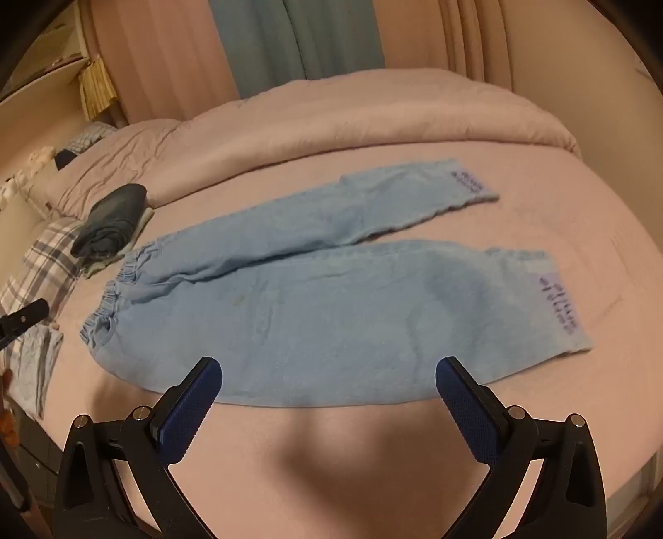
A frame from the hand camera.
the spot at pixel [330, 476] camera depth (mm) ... 159
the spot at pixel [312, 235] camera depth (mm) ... 320
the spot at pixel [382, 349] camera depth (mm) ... 218
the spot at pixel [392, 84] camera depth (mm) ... 596
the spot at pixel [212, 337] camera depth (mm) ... 268
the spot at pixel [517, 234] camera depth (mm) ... 269
